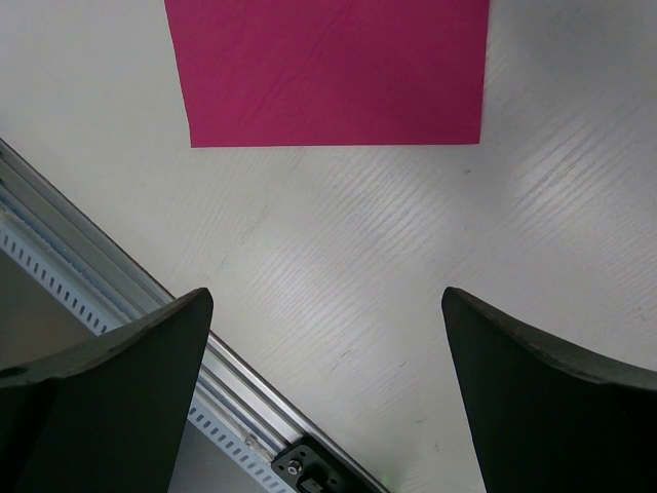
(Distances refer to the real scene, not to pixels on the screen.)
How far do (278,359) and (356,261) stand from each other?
0.428 feet

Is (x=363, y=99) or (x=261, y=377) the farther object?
(x=261, y=377)

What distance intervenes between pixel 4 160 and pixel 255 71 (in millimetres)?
292

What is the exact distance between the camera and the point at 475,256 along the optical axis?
25.5cm

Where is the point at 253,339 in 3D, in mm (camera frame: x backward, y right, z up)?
(-357, -68, -78)

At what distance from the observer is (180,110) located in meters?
0.29

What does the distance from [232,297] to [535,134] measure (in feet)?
0.84

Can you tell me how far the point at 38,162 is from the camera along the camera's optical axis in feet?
1.20

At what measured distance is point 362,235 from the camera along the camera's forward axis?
0.28m

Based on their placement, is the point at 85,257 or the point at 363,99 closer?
the point at 363,99

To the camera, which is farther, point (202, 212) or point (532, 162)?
point (202, 212)

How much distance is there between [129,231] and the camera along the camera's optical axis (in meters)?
0.36

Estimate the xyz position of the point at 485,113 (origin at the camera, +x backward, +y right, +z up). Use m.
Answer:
(-0.221, 0.086, 0.077)

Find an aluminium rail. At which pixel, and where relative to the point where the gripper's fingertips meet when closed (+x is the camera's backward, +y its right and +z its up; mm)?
(124, 308), offset (-252, -205, -40)

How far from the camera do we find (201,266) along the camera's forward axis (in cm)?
34.3

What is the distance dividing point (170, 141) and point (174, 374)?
23.5 cm

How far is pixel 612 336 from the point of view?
24.4 centimetres

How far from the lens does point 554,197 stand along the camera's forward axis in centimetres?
22.5
